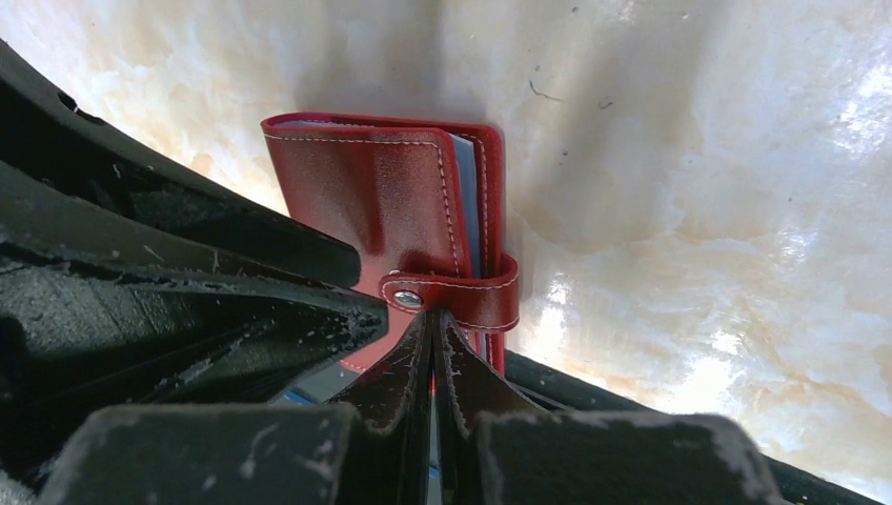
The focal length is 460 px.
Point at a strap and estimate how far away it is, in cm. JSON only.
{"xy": [481, 300], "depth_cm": 13.5}
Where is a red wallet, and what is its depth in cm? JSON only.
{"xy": [382, 186], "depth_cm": 13.0}
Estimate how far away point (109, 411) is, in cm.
3.3
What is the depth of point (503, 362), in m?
0.168
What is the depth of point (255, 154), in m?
0.177
